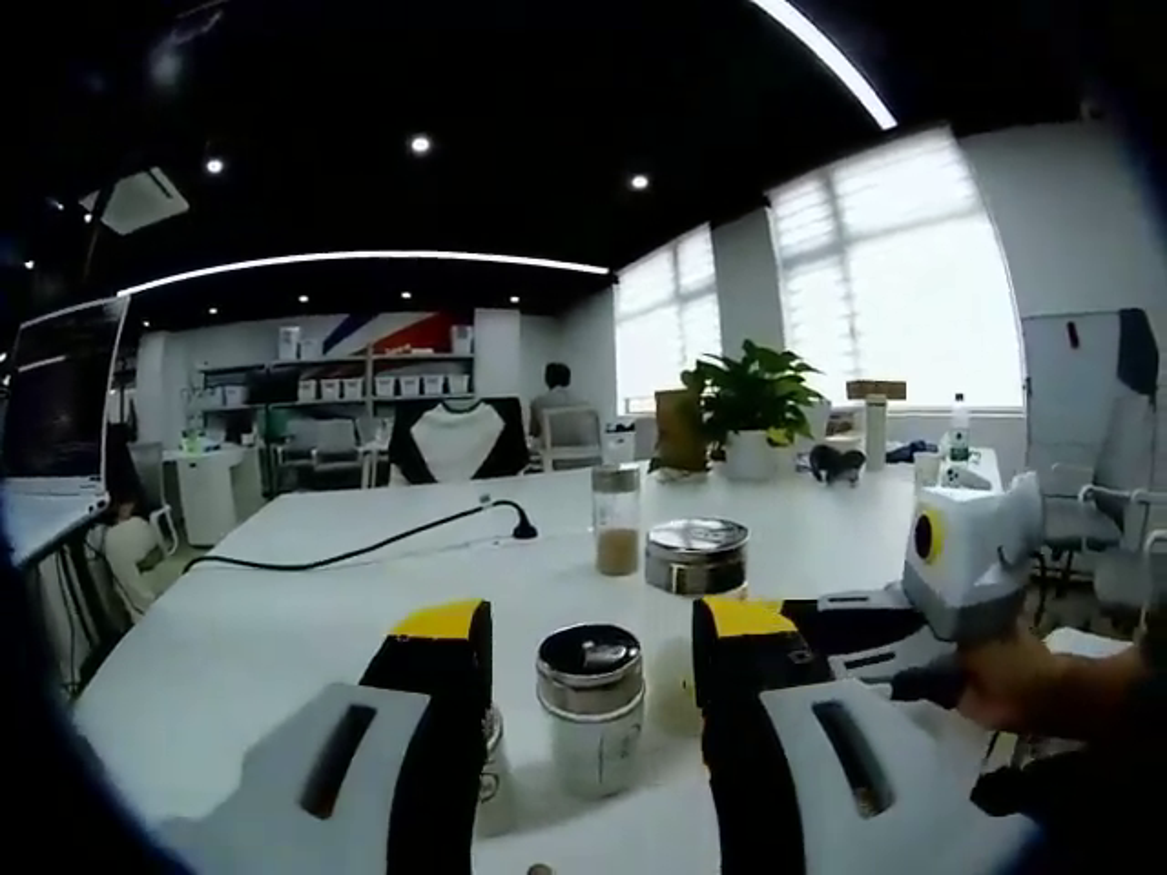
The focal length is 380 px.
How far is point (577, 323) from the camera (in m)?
5.266
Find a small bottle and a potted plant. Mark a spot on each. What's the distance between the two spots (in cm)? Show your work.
Small bottle: pixel (613, 482), depth ≈ 40.9 cm
Potted plant: pixel (755, 396), depth ≈ 90.9 cm
Offset in the image plane ≈ 41.2 cm
Depth offset = 90.9 − 40.9 = 50.0 cm
Straight-line distance = √(offset in the image plane² + depth offset²) = √(41.2² + 50.0²) = 64.8 cm
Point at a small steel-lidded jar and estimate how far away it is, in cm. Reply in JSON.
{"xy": [589, 688], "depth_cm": 11.9}
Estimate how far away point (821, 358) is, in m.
2.254
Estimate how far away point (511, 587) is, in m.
0.385
